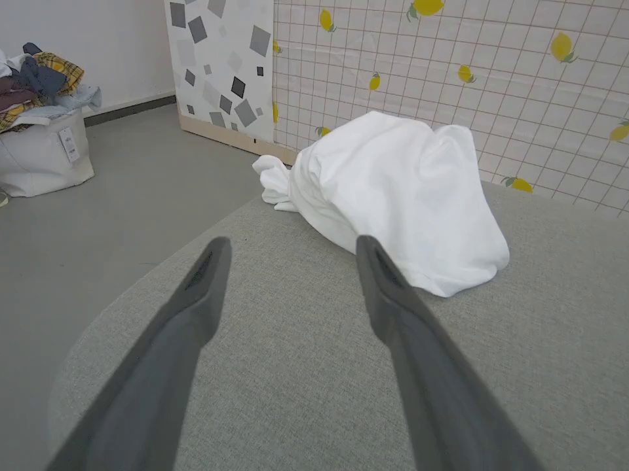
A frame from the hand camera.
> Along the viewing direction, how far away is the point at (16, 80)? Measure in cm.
82.5 cm
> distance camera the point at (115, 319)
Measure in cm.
23.3 cm
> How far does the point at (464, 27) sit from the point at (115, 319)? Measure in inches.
38.1 in
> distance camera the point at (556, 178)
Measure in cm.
88.3 cm
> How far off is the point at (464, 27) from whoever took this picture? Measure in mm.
806 mm
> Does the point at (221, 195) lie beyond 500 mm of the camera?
yes
